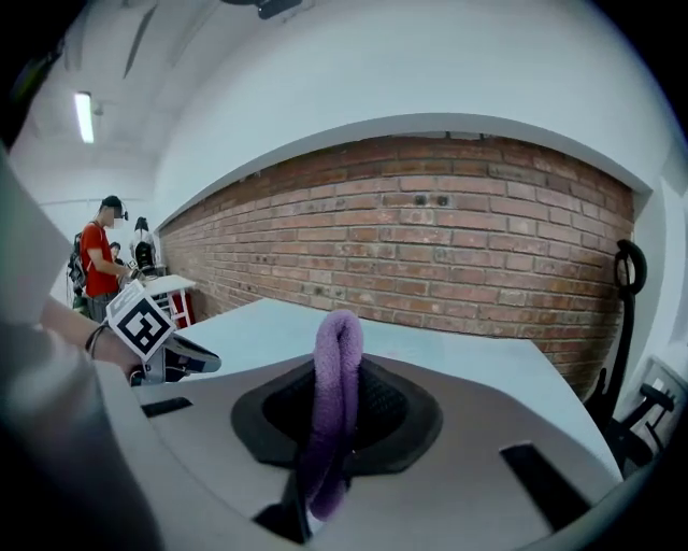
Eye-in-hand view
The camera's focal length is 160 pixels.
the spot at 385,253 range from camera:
55 centimetres
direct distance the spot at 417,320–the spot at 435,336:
8 centimetres
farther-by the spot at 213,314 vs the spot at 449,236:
74 centimetres
